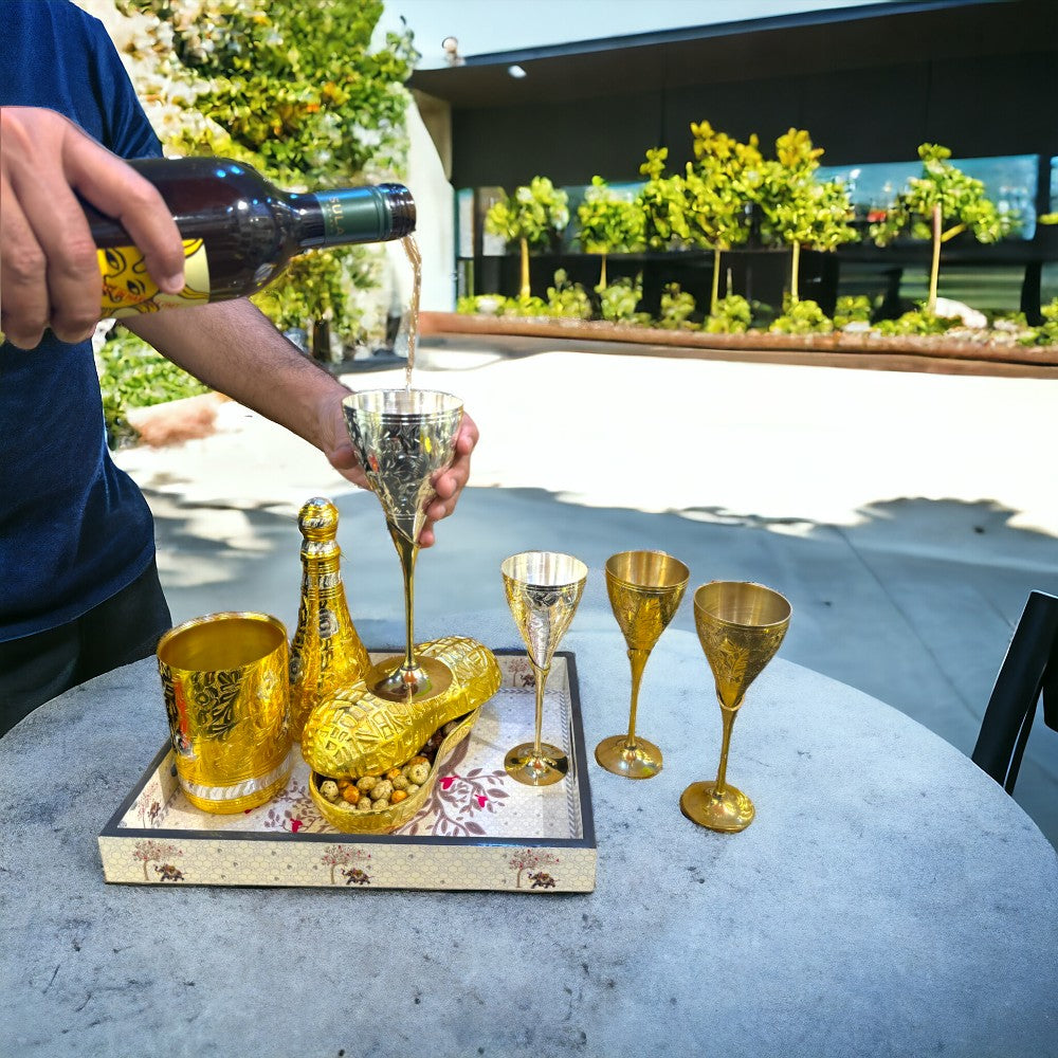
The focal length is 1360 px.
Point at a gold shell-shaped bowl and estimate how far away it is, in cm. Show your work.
Position in the image: (395, 725)
Edge pixels: (306, 761), (496, 663)
Span in pixels = √((496 − 306)² + (761 − 663)²) = 214 px
Actual span ≈ 12.9 cm
Depth = focal length × actual span ÷ span in pixels = 1360 × 12.9 ÷ 214 = 82.0 cm
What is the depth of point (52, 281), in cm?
66.0
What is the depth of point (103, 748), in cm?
93.3
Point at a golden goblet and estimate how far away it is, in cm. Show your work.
Position in the image: (405, 495)
Edge pixels: (401, 389), (409, 698)
Span in pixels = √((409 − 401)² + (698 − 389)²) = 309 px
Actual span ≈ 19.1 cm
Depth = focal length × actual span ÷ span in pixels = 1360 × 19.1 ÷ 309 = 84.1 cm
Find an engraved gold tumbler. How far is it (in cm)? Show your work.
Position in the image: (227, 708)
Edge pixels: (221, 615), (234, 812)
Span in pixels = √((234 − 221)² + (812 − 615)²) = 197 px
Actual span ≈ 12.0 cm
Depth = focal length × actual span ÷ span in pixels = 1360 × 12.0 ÷ 197 = 82.8 cm
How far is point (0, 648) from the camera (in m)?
1.03
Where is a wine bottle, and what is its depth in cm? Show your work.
Position in the image: (237, 231)
Edge pixels: (101, 253), (412, 199)
Span in pixels = √((412 − 101)² + (253 − 199)²) = 316 px
Actual span ≈ 18.7 cm
Depth = focal length × actual span ÷ span in pixels = 1360 × 18.7 ÷ 316 = 80.5 cm
